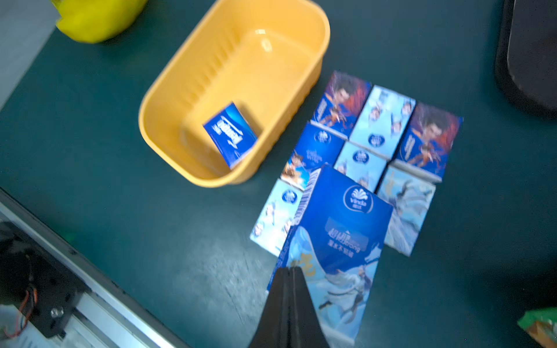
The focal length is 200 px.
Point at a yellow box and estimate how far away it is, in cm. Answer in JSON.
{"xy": [248, 58], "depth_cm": 31.9}
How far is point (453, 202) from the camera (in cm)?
23.3
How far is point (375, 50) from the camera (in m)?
0.291
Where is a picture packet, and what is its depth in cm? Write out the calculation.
Position in the image: (233, 135)
Endpoints: (216, 146), (247, 124)
Size in pixels = √((247 − 216)² + (146 − 124)²) = 38 px
Actual size ≈ 5.0 cm
Distance from the camera = focal length × actual size ÷ size in pixels = 200 × 5.0 ÷ 38 = 26.3 cm
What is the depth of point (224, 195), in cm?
27.7
